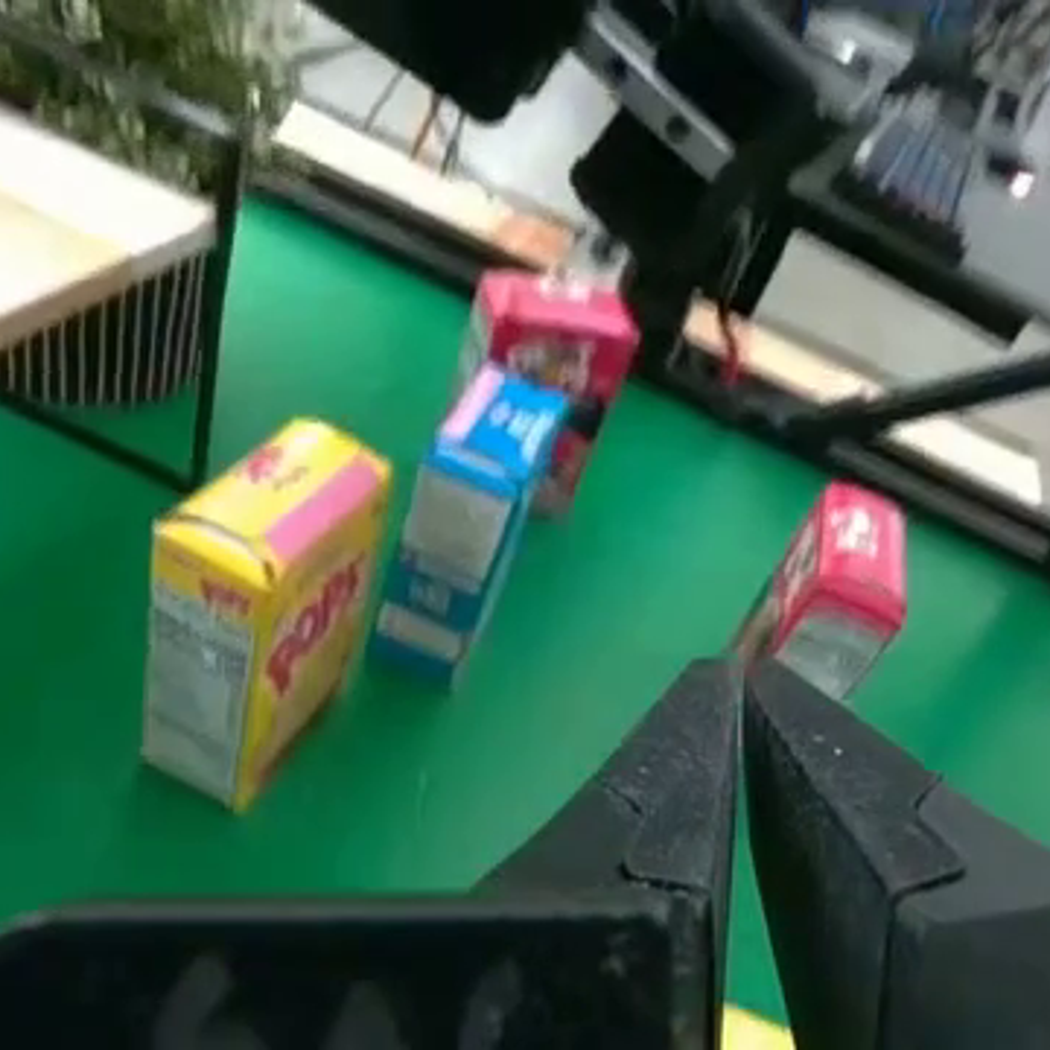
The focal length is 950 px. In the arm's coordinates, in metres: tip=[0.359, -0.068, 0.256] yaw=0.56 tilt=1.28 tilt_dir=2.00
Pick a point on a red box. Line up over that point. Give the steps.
Red box: at (823, 625)
Going straight down, the gripper lands: below the picture
Gap right in the picture ≈ 0.130 m
Gap up in the picture ≈ 0.209 m
Picture right, in the arm's axes = (cos(yaw), sin(yaw)) = (cos(0.56), sin(0.56)) = (0.847, 0.531)
Picture up, in the arm's axes = (-sin(yaw), cos(yaw)) = (-0.531, 0.847)
Move = gap right * picture right + gap up * picture up = 0.130 * (0.847, 0.531) + 0.209 * (-0.531, 0.847) = (-0.001, 0.246) m
New position = tip + move = (0.359, -0.068) + (-0.001, 0.246) = (0.358, 0.178) m
Length of the move = sqrt((-0.001)^2 + 0.246^2) = 0.246 m
Lined up before moving (within 0.02 m)? 0.246 >= 0.02, so no
